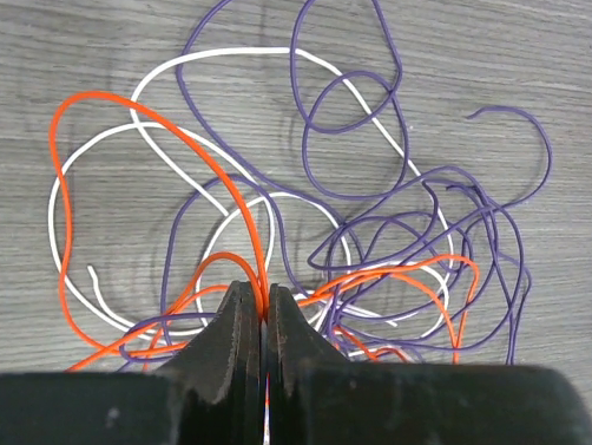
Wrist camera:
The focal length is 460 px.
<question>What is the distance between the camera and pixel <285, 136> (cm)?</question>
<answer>20.9 cm</answer>
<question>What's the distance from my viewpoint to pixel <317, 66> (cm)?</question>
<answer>20.7 cm</answer>
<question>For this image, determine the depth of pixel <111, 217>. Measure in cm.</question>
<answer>18.6 cm</answer>
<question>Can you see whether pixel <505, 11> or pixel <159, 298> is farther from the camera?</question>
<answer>Pixel <505, 11></answer>
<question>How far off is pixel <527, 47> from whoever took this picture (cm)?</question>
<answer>25.1 cm</answer>
